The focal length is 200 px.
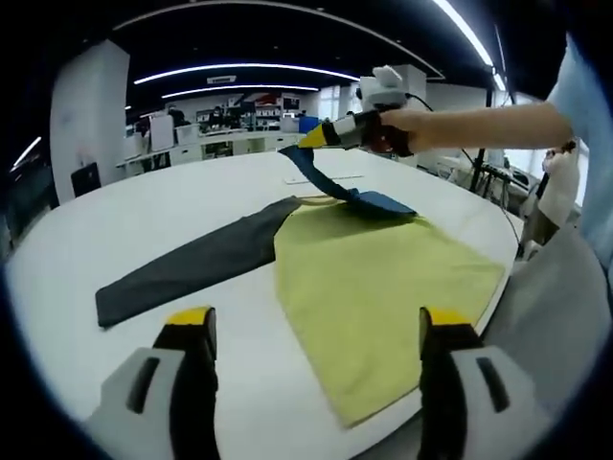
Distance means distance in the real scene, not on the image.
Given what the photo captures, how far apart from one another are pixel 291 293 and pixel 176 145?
2452 mm

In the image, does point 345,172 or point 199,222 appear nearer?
point 199,222

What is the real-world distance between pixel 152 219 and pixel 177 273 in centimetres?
25.6

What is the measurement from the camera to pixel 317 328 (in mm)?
193

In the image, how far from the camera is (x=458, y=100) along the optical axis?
3.150m

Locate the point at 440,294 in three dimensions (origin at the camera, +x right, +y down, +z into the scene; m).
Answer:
(0.170, 0.094, 0.226)

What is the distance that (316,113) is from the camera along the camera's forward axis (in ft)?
20.346

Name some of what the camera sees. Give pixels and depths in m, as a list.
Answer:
- white counter (144, 219): 0.379 m

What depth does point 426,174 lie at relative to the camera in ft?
2.755

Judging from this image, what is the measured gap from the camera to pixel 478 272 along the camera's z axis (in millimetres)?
256

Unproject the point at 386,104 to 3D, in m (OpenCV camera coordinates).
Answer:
(0.107, -0.182, 0.252)

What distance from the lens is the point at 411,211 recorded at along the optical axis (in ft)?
1.382

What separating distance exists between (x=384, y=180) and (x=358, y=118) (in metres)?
0.452

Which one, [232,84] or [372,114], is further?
[232,84]

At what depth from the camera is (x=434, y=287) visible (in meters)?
0.238

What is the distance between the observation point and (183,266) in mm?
255

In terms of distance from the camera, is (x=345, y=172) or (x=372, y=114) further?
(x=345, y=172)

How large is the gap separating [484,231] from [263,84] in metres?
6.687
